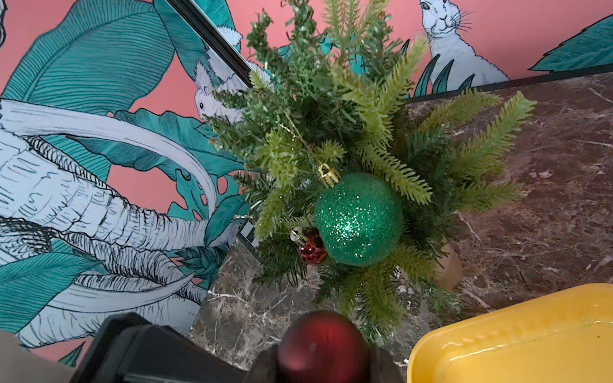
[request] Estimate the camera's range to the red ball near (x=323, y=358). I need it in cm.
[reply] approx. 7.9 centimeters
[request] Which sits in front relative to the camera, the surface at (x=610, y=25) or the surface at (x=383, y=226)?
[reply] the surface at (x=383, y=226)
[request] Is the surface at (x=471, y=364) or is the surface at (x=250, y=286) the farther one from the camera?
[reply] the surface at (x=250, y=286)
[request] I want to know how far the surface at (x=80, y=144) is from the camera. I need it in cm.
[reply] approx. 61.8 centimeters
[request] Estimate depth: the surface at (x=563, y=181). I need it in cm.
[reply] approx. 39.5 centimeters
[request] please estimate depth for the surface at (x=8, y=263)
I need it in cm.
[reply] approx. 56.1 centimeters
[request] Distance from the red ball near (x=323, y=358) to the surface at (x=383, y=226), in cm?
[reply] approx. 10.3 centimeters
